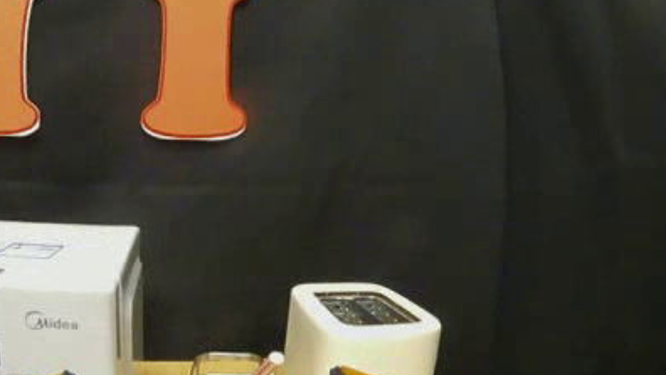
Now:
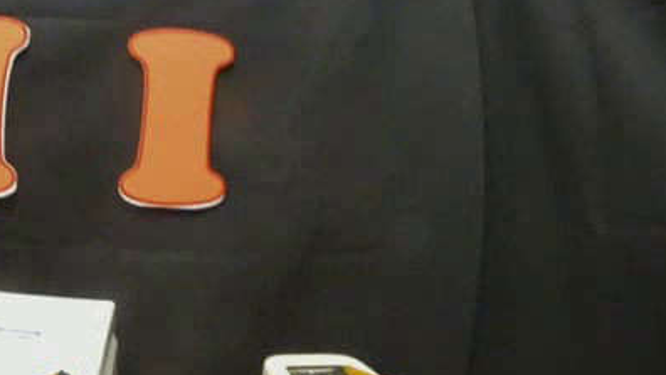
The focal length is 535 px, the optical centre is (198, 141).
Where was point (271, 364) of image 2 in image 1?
[299, 291]
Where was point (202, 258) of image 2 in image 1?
[226, 189]
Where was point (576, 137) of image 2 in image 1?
[592, 65]
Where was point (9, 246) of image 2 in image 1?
[34, 186]
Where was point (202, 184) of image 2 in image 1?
[223, 115]
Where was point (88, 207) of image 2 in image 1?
[111, 143]
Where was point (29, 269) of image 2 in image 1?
[54, 207]
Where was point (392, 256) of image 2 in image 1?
[416, 187]
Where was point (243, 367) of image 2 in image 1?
[270, 295]
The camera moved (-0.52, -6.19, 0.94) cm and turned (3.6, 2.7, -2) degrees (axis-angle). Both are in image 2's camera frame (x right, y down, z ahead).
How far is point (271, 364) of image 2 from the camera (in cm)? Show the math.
Same point in image 1: (299, 291)
Lens distortion: too large to triangulate
Estimated depth ≈ 56.9 cm
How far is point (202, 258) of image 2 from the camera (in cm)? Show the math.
Same point in image 1: (226, 189)
Lens distortion: too large to triangulate
Estimated depth ≈ 74.7 cm
